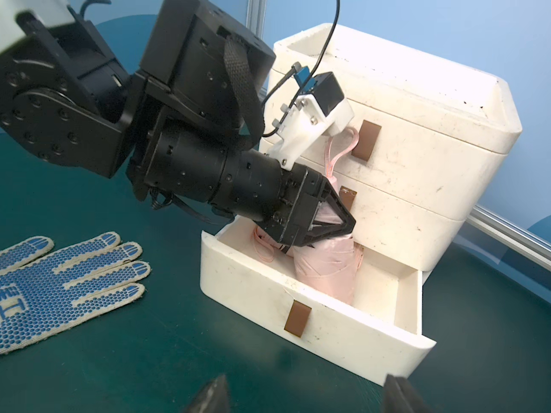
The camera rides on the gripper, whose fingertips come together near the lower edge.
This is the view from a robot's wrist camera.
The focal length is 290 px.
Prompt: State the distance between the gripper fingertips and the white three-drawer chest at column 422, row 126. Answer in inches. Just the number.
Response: 11.0

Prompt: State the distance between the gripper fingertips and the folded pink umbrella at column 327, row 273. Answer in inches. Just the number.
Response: 9.8

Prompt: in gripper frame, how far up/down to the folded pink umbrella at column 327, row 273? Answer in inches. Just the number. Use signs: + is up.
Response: -3.9

